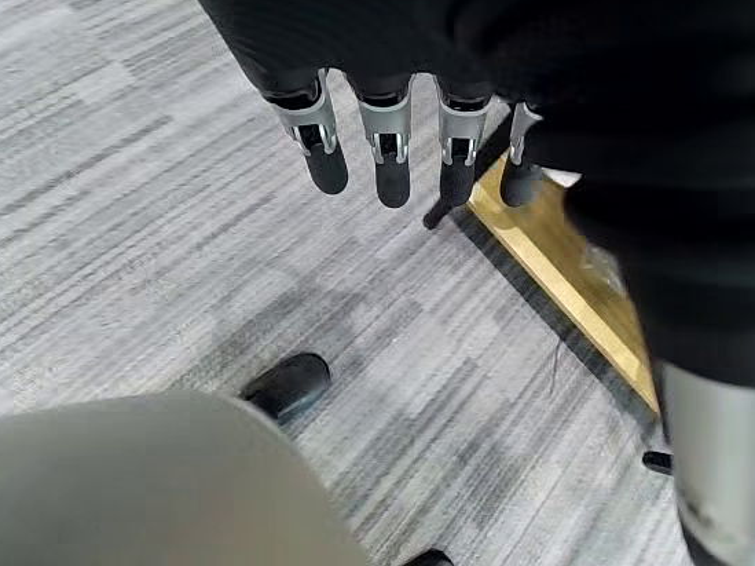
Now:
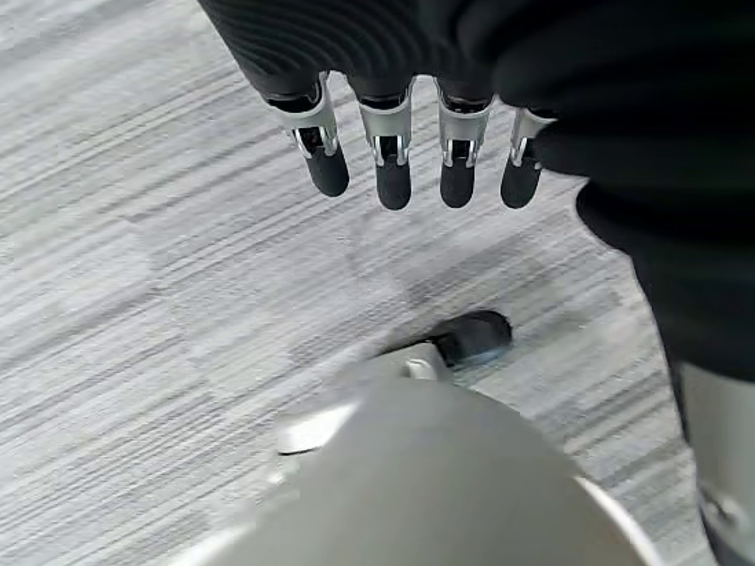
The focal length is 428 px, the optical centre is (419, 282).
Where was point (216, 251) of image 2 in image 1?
out of view
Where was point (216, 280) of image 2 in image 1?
out of view
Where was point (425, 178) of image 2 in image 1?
[195, 237]
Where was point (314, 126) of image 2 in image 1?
on the gripper
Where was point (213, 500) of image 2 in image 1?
out of view
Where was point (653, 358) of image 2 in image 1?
[457, 350]
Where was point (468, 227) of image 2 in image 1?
[255, 276]
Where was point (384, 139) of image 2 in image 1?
on the gripper
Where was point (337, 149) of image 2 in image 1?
on the gripper
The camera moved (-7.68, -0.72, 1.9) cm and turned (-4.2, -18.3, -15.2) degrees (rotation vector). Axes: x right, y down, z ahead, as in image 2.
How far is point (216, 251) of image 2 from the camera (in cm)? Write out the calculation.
Same point in image 1: out of view, so can't triangulate
Estimated depth ≈ 54.3 cm
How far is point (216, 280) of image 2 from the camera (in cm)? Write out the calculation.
Same point in image 1: out of view, so can't triangulate
Estimated depth ≈ 54.0 cm
